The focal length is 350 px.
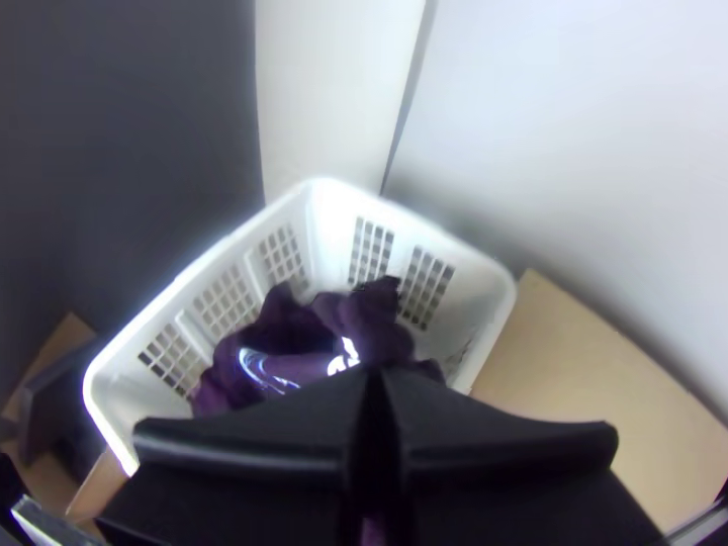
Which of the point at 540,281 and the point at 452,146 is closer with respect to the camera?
the point at 540,281

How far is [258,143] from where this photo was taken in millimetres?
1218

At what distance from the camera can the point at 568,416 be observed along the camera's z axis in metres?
0.417

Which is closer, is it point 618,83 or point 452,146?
point 618,83

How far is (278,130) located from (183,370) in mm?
886

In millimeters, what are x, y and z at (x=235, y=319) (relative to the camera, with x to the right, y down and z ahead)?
(-238, 84, 609)

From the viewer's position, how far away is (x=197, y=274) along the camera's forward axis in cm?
49.8

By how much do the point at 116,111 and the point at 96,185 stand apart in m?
0.194

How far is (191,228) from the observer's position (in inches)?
43.58

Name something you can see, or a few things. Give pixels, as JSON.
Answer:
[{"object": "dark purple t-shirt", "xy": [316, 329]}]

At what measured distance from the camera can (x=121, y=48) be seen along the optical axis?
53.2 centimetres

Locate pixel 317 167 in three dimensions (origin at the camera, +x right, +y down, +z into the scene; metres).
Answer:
(-0.152, -0.348, 1.105)

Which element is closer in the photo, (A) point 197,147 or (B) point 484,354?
(B) point 484,354

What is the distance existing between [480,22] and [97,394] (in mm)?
903

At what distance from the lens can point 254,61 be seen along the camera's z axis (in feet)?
3.140

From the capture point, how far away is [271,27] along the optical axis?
83.8 centimetres

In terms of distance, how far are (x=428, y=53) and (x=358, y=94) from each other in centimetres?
24.3

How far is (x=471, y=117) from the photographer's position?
0.677 m
